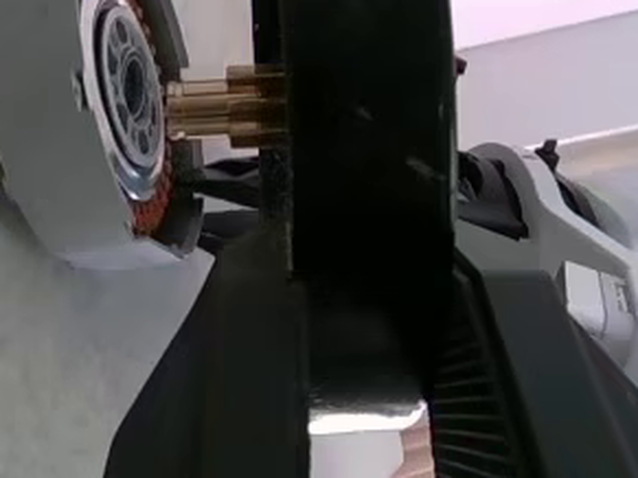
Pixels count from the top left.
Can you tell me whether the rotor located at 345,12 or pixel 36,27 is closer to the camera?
Closer: the rotor located at 345,12
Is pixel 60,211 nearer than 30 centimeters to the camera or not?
yes
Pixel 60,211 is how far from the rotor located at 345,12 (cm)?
It comes to 12.0 centimeters.
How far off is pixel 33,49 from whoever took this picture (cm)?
Maybe 16.5 centimeters.
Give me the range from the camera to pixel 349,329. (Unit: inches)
Pixel 349,329 sits about 3.2 inches away.
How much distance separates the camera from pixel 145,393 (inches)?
Its depth is about 2.7 inches.
